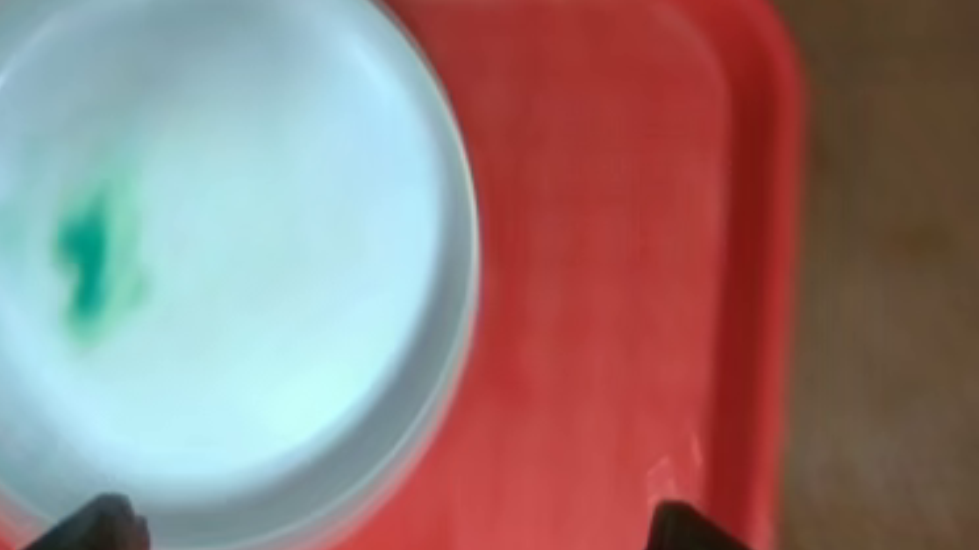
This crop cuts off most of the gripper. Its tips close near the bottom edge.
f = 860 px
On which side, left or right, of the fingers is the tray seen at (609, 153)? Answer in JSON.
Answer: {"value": "right"}
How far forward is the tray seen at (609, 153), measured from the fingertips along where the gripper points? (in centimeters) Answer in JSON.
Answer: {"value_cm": 15.9}
